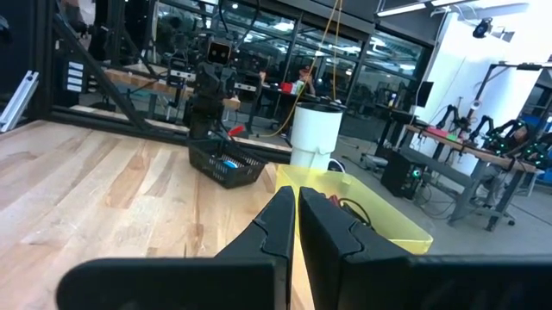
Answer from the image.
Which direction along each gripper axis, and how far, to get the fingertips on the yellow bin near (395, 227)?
right 7.8in; down 9.3in; forward 12.5in

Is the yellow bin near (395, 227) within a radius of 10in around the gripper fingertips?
no

